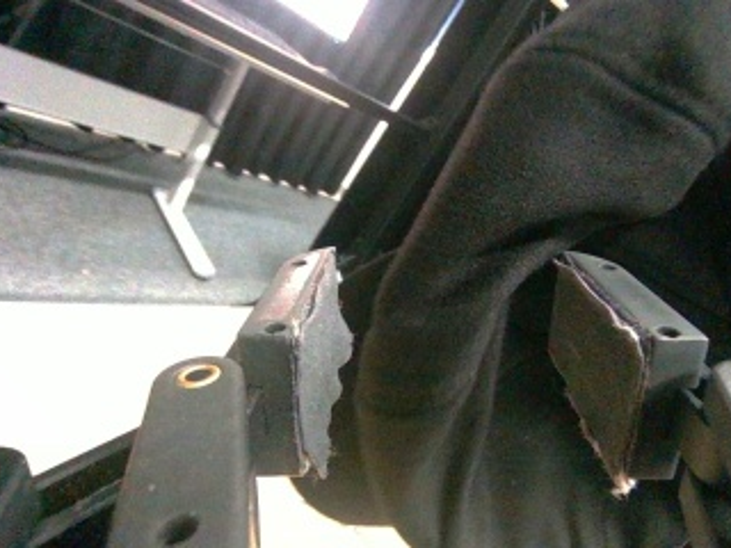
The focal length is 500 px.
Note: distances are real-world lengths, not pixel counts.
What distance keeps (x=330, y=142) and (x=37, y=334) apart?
2.141 meters

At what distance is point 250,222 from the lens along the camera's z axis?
85.00 inches

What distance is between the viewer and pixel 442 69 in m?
1.375

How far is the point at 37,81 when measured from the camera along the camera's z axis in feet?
4.786

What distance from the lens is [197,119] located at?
1.719 metres

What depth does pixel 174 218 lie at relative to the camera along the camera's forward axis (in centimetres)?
179.8

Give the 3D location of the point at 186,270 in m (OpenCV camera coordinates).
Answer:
(-0.573, -0.011, 1.642)

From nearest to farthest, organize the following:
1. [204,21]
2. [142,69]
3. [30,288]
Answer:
[204,21] → [30,288] → [142,69]

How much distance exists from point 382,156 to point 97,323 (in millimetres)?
1085

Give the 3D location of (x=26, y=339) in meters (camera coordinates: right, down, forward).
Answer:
(-0.275, 0.053, 0.423)

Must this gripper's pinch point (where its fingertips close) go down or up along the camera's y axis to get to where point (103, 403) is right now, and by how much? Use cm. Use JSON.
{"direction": "down", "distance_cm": 9.6}

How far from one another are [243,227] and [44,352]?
67.04 inches

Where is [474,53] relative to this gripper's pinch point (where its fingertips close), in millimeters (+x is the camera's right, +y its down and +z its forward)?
(281, -612, 1226)

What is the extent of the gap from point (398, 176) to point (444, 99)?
0.837 feet

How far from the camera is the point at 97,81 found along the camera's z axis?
151.6 centimetres

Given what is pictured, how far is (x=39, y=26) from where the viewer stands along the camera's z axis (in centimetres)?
156.6

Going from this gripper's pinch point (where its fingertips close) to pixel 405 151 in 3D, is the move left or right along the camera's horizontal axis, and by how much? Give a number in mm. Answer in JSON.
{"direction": "right", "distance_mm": 101}

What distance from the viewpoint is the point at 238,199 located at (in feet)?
7.463

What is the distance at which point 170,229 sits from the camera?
1.776 meters

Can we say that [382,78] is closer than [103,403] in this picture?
No

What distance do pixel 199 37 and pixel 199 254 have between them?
0.811m

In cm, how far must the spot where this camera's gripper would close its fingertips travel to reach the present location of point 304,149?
241.4

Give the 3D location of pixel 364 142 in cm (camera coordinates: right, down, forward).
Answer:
(-0.1, -67.0, 254.1)

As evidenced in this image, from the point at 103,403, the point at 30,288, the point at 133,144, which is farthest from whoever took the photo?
the point at 133,144

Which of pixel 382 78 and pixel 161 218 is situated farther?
pixel 382 78

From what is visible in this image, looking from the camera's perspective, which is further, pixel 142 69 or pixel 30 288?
pixel 142 69

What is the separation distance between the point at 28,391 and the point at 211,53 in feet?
5.533
